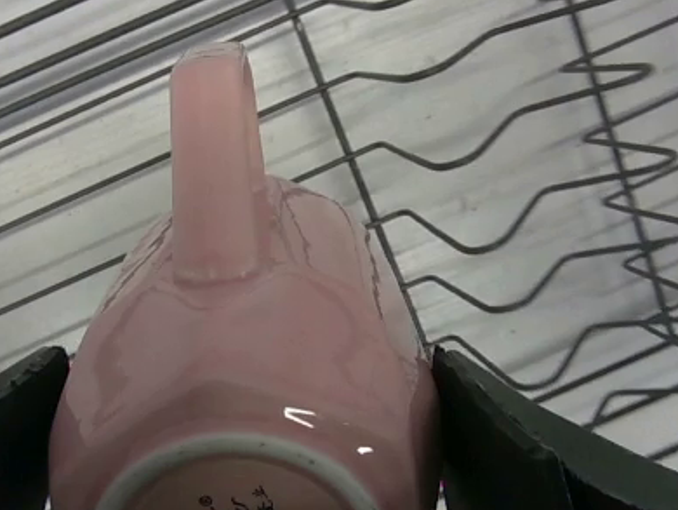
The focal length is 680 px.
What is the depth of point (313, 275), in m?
0.130
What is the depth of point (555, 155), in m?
0.317
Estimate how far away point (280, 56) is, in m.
0.296
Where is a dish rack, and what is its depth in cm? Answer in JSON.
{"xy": [491, 47], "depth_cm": 30.5}
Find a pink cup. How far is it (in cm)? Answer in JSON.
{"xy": [244, 465], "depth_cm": 10.7}
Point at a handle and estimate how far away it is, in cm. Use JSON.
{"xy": [221, 208], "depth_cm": 13.3}
